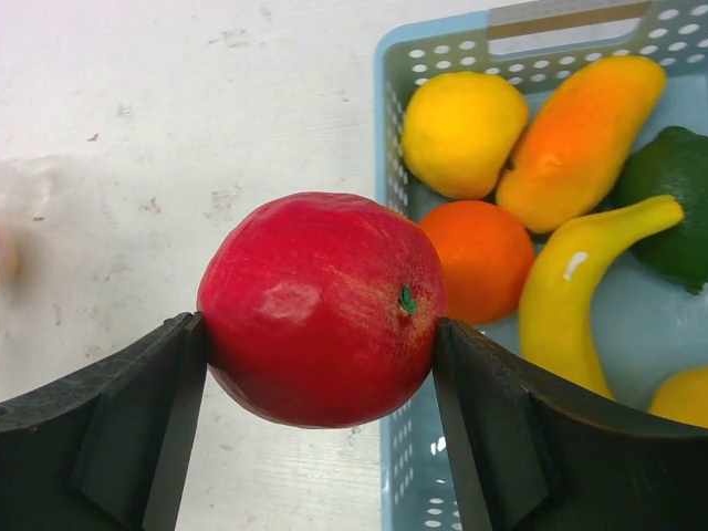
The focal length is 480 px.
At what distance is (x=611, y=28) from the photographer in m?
0.273

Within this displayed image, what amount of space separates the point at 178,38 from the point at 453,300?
0.339 meters

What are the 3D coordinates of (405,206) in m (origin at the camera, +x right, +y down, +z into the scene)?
(0.035, -0.040, 0.330)

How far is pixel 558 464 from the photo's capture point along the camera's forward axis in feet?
0.233

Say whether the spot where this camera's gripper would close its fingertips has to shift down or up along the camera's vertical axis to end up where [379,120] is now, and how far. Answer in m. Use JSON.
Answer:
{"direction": "up", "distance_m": 0.102}

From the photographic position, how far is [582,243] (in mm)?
248

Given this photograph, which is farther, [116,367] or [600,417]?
[116,367]

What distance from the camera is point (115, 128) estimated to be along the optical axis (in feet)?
1.388

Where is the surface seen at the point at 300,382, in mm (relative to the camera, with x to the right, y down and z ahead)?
(-14, 30, 125)

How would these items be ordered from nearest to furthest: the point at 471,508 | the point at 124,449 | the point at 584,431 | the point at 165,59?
the point at 584,431 → the point at 124,449 → the point at 471,508 → the point at 165,59

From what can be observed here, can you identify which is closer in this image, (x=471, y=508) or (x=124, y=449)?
(x=124, y=449)

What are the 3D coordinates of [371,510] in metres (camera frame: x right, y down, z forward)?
(0.012, 0.170, 0.333)

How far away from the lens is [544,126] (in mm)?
288

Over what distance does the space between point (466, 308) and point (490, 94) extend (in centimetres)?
12.4

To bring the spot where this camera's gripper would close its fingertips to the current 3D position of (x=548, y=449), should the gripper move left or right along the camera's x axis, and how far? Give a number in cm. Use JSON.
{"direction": "right", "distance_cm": 4.0}

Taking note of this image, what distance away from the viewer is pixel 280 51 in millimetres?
392

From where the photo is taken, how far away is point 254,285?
125 millimetres

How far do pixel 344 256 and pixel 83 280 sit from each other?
0.371 metres

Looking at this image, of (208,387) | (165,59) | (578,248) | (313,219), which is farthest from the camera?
(165,59)

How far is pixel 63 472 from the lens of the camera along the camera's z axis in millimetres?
64

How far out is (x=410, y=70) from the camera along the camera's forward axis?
0.306 m

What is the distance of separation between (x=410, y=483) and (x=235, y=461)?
0.140 meters

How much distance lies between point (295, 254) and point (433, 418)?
0.240 m

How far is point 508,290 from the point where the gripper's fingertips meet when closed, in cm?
15.6

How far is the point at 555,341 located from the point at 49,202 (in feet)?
1.440

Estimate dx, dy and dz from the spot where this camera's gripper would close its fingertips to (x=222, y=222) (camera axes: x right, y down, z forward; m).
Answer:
(-0.096, -0.053, 0.237)

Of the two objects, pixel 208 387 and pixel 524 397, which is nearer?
pixel 524 397
